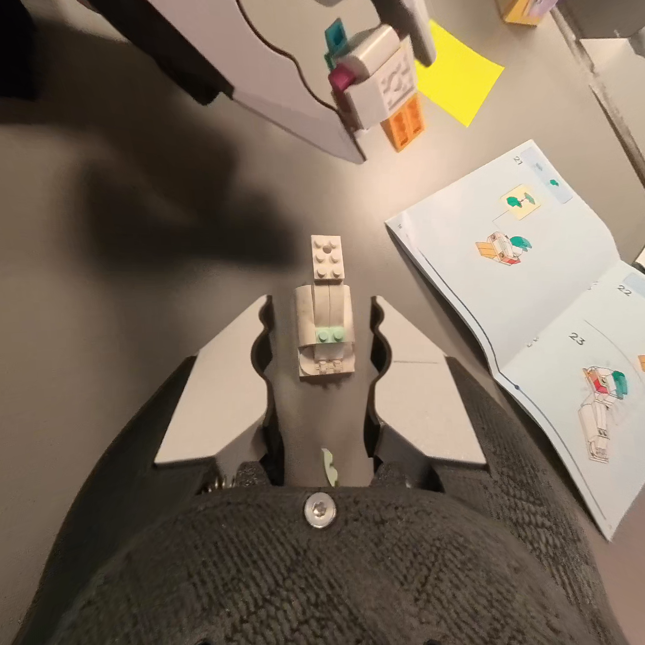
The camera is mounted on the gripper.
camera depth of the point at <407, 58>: 10.7 centimetres
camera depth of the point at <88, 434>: 12.5 centimetres
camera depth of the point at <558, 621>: 3.8 centimetres
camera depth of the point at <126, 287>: 14.1 centimetres
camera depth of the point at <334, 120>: 11.7 centimetres
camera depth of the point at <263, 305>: 12.3 centimetres
